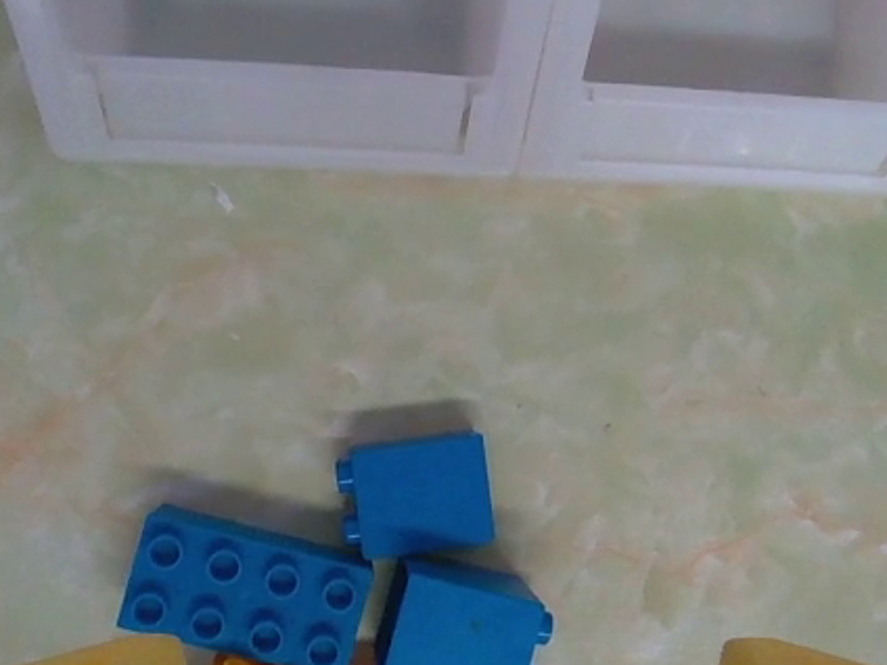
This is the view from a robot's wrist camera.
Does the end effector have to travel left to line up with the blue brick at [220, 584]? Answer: yes
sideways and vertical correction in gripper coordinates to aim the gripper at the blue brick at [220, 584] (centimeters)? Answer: 6.2 left and 8.6 down
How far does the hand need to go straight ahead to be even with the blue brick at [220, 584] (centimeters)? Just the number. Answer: 9.5
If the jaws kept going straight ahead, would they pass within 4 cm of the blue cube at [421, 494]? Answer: no
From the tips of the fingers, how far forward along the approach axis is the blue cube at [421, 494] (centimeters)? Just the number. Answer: 11.9
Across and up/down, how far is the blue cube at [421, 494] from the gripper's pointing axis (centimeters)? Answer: 0.9 left and 7.3 down
